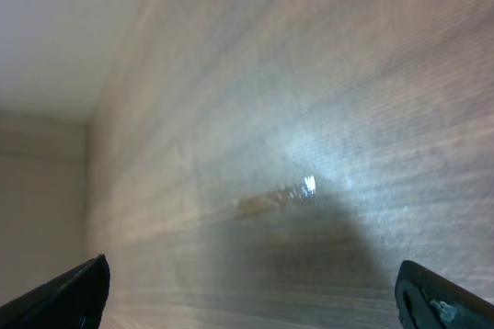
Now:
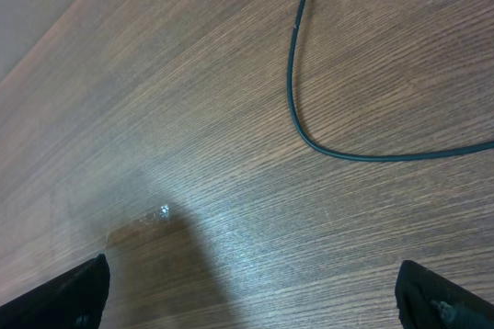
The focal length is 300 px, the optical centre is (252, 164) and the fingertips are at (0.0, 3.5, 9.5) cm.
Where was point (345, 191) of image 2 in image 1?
out of view
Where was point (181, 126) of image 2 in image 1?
[339, 64]
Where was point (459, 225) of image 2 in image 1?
out of view
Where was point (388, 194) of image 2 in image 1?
out of view
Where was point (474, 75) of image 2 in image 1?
out of view
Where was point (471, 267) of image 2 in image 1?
out of view
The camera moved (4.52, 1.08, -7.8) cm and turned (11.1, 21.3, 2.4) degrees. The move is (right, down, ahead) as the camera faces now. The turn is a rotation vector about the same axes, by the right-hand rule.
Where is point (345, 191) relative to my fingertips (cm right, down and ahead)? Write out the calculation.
Match in image 1: out of view, so can't triangulate
Depth ≈ 19.0 cm
Right of the camera = (x - centre x) * depth / focal length = (345 - 252) * 19.0 / 300 = 5.9 cm
Down from the camera = (y - centre y) * depth / focal length = (191 - 164) * 19.0 / 300 = 1.7 cm
Offset = (right, down, depth) - fingertips = (5.9, 1.7, 19.0) - (0.0, 3.5, 9.5) = (5.9, -1.8, 9.5) cm
Would closing now pinch that exact spot? no
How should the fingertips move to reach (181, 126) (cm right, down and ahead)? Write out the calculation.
Match in image 1: (339, 64)
Lens distortion: small
Without the rotation = (339, 64) rotated by (-11.1, -21.3, -2.4) degrees = (221, 127)
Disparity in x = 221 - 181 = 40 px
Pixels from centre = 221 - 252 = -31 px
Depth = (focal length * move right - pixels from centre * move ahead) / disparity = (300 * 4.52 - (-31) * (-7.8)) / 40 = (1356 - 241.8) / 40 = 1114.2 / 40 = 27.9 cm
Right of the camera = (x - centre x) * depth / focal length = (181 - 252) * 27.9 / 300 = -6.6 cm
Down from the camera = (y - centre y) * depth / focal length = (126 - 164) * 27.9 / 300 = -3.5 cm
Offset = (right, down, depth) - fingertips = (-6.6, -3.5, 27.9) - (0.0, 3.5, 9.5) = (-6.6, -7.0, 18.4) cm
Would closing now pinch that exact spot? no
